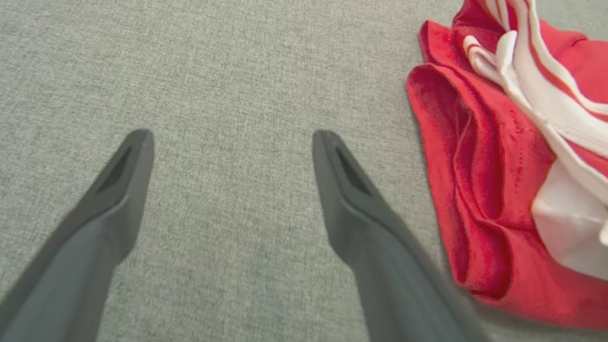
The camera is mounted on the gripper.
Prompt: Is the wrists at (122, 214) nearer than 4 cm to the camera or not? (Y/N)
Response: N

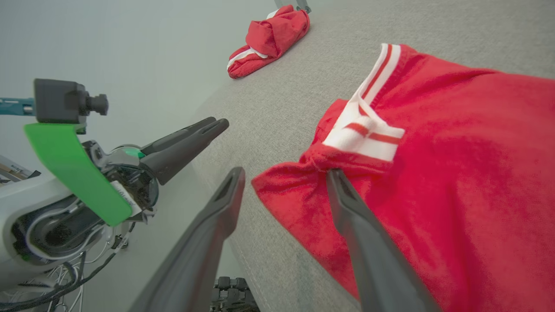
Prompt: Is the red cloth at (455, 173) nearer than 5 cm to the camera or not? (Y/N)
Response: N

